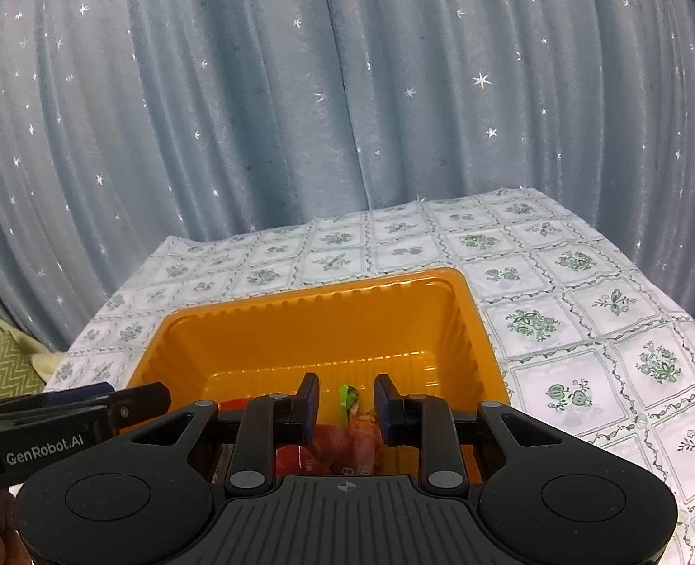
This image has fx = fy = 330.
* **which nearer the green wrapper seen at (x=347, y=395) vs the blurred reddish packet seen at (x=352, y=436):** The blurred reddish packet
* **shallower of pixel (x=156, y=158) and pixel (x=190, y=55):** Pixel (x=190, y=55)
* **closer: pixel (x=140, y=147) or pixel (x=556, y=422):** Pixel (x=556, y=422)
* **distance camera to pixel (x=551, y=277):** 13.0 inches
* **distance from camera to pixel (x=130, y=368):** 13.3 inches
